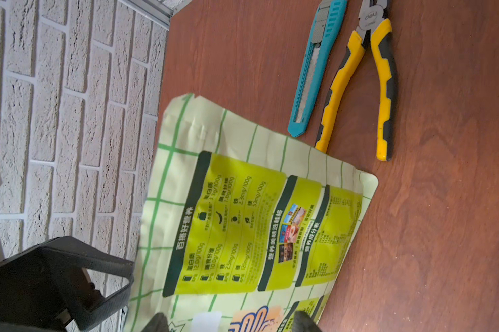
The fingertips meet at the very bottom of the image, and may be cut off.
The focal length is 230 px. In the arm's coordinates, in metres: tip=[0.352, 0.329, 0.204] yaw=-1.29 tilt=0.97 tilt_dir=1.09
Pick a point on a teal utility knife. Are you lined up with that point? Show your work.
Teal utility knife: pixel (329, 15)
Going straight down, the gripper lands at: (372, 274)
Offset right in the picture ≈ -0.019 m
Offset up in the picture ≈ 0.268 m
Picture right, in the arm's axes = (cos(yaw), sin(yaw)) = (cos(-1.29), sin(-1.29)) = (0.277, -0.961)
Picture up, in the arm's axes = (-sin(yaw), cos(yaw)) = (0.961, 0.277)
Move = offset right × picture right + offset up × picture up = -0.019 × (0.277, -0.961) + 0.268 × (0.961, 0.277) = (0.252, 0.092) m
Goal = tip + move = (0.352, 0.329) + (0.252, 0.092) = (0.604, 0.421) m
Distance to move = √(0.252² + 0.092²) = 0.268 m
Lined up (within 0.02 m)? 0.268 ≥ 0.02, so no
